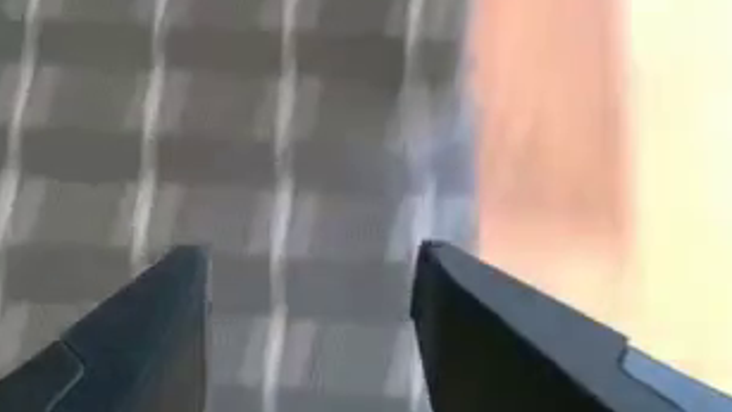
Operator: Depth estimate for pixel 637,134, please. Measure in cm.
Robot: 22 centimeters
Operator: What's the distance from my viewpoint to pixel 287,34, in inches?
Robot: 8 inches
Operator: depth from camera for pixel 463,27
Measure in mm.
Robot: 213 millimeters
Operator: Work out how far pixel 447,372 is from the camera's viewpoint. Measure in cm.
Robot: 10 centimeters
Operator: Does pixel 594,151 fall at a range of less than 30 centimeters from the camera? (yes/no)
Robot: yes
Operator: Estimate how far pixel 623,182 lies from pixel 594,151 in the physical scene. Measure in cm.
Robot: 1 centimeter
